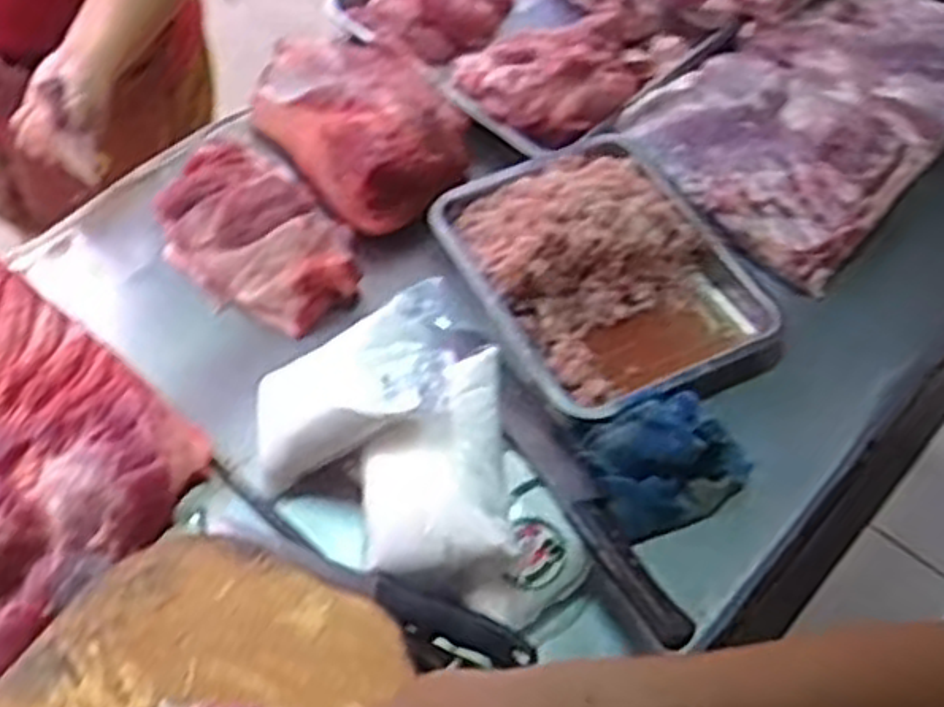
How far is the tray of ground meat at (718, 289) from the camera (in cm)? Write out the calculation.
Edge pixels: (572, 144), (723, 387)
Actual size ~ 28.8 cm
Apparent size = sqrt((723 - 572)**2 + (387 - 144)**2) = 286 px
Focal length ~ 1000 px
Distance = focal length * actual size / apparent size = 1000 * 28.8 / 286 = 100.7 cm
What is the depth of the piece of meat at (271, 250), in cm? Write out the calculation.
Edge pixels: (188, 159), (355, 299)
Actual size ~ 22.7 cm
Apparent size = sqrt((355 - 188)**2 + (299 - 159)**2) = 218 px
Distance = focal length * actual size / apparent size = 1000 * 22.7 / 218 = 104.1 cm
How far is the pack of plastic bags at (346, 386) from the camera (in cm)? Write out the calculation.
Edge pixels: (257, 447), (462, 318)
Actual size ~ 20.9 cm
Apparent size = sqrt((462 - 257)**2 + (447 - 318)**2) = 242 px
Distance = focal length * actual size / apparent size = 1000 * 20.9 / 242 = 86.4 cm
